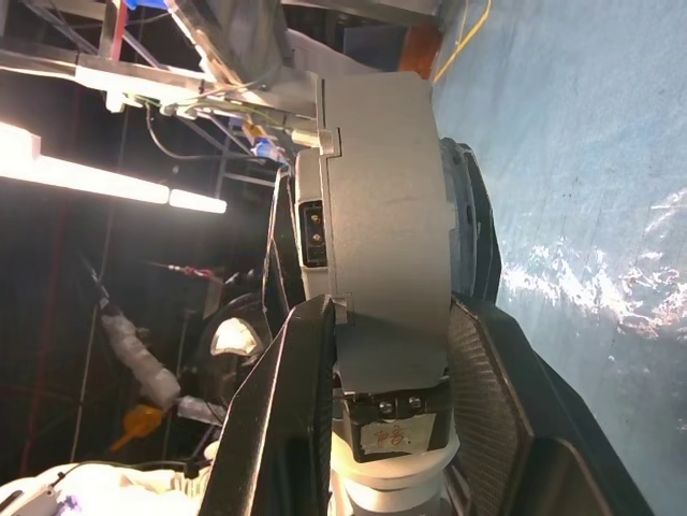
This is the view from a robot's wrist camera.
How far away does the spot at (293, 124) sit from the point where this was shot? 744 mm
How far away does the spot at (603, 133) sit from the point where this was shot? 201 mm
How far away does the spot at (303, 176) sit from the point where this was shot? 101 mm
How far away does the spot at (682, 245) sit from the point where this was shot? 152 mm
